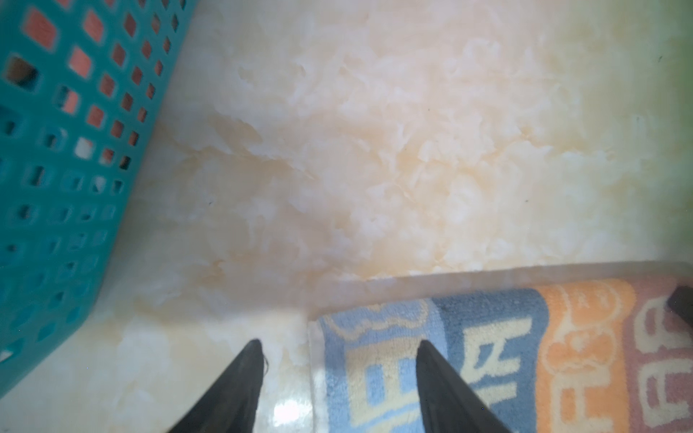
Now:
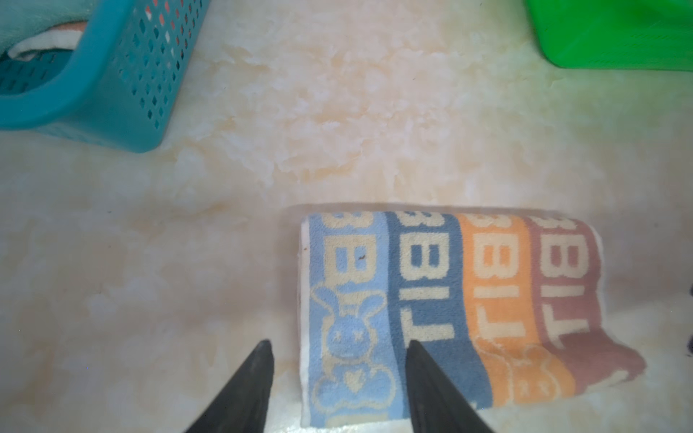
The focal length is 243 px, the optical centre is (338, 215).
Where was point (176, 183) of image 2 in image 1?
[121, 380]
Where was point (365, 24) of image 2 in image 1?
[462, 84]
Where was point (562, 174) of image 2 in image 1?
out of view
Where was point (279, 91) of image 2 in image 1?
[301, 214]
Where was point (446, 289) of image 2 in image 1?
moved
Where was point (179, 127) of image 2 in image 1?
[127, 277]
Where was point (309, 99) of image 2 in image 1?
[351, 232]
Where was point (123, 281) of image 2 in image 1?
out of view
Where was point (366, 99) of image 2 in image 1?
[443, 234]
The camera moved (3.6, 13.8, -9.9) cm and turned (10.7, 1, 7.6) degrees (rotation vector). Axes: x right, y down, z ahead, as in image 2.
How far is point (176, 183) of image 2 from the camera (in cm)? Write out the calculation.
Match in image 1: (121, 380)
Lens distortion: small, but non-square pixels can throw off triangulation
Depth ~ 20.2 cm
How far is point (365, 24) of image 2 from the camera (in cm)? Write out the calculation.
Match in image 1: (462, 84)
Lens distortion: small, but non-square pixels can throw off triangulation
Depth ~ 26.2 cm
